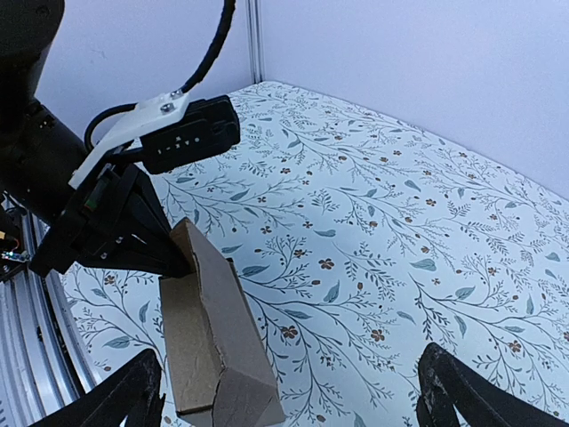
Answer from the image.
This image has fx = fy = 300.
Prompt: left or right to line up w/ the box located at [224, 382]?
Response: Left.

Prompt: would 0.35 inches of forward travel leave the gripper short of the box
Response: Yes.

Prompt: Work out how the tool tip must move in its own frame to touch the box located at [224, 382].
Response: Left: 1.2 inches / down: 1.7 inches / forward: 0.8 inches.

